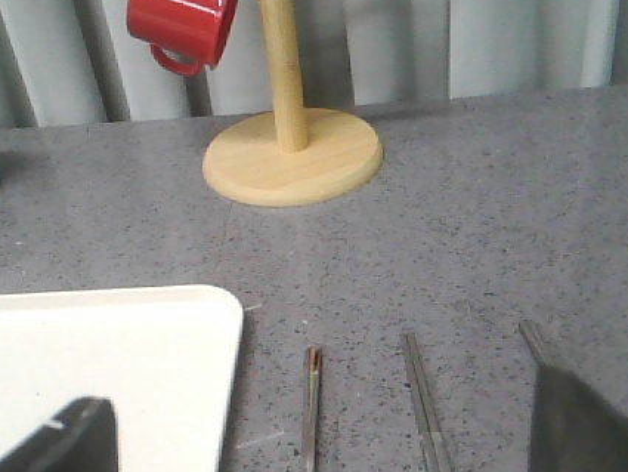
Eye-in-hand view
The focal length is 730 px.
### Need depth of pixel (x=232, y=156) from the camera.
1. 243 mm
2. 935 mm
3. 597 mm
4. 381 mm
3. 597 mm

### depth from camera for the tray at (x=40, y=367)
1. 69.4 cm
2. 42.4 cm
2. 42.4 cm

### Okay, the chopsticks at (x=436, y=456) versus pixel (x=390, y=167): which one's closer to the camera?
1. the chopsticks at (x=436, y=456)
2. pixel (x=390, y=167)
1. the chopsticks at (x=436, y=456)

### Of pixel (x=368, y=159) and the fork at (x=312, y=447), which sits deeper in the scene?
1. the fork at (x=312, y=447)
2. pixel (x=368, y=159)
2. pixel (x=368, y=159)

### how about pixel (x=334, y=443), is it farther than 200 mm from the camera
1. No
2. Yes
2. Yes

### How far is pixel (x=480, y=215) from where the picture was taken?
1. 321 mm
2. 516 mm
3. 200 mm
2. 516 mm

